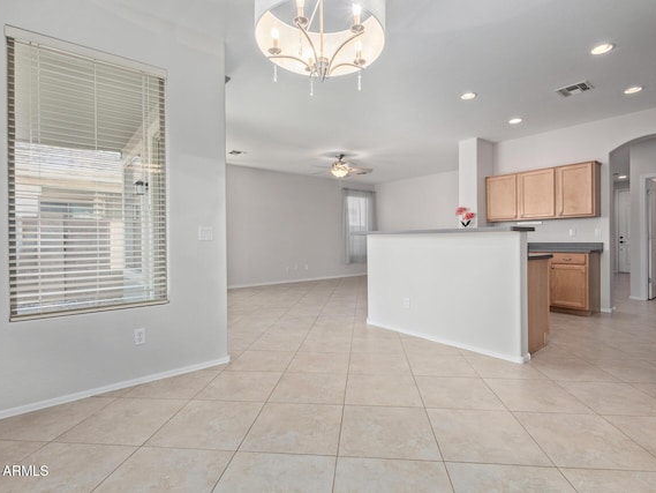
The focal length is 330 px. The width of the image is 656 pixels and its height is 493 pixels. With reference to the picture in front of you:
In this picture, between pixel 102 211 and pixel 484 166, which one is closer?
pixel 102 211

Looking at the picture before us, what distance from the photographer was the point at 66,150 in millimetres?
2243

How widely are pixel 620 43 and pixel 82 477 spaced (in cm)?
465

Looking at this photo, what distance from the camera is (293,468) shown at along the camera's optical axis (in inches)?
60.1

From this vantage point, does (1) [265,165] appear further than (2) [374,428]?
Yes

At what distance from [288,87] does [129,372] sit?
308 cm

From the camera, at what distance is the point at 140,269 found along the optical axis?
2539mm

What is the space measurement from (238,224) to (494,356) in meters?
5.79

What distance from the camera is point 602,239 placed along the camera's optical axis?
4.60 m

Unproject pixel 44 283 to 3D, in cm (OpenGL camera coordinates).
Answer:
(-181, -24, -217)

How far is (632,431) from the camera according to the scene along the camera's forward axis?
5.71 ft

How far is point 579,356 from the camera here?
9.47 ft

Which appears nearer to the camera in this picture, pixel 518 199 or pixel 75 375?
pixel 75 375

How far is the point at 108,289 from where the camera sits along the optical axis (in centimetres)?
241

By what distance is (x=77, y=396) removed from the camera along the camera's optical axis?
2.25 m

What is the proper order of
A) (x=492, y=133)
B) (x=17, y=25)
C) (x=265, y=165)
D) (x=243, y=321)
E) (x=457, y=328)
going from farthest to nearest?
1. (x=265, y=165)
2. (x=492, y=133)
3. (x=243, y=321)
4. (x=457, y=328)
5. (x=17, y=25)

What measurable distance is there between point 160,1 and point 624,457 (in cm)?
382

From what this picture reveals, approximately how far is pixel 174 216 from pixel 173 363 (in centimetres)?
115

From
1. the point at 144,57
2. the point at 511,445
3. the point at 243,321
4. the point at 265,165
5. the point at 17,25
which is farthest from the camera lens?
the point at 265,165

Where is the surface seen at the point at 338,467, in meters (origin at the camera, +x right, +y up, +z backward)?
(0.05, -1.01, -1.53)

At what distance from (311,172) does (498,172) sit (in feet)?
13.8

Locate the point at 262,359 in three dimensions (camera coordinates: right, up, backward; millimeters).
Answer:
(-574, -994, -2933)

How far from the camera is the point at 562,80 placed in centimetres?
339
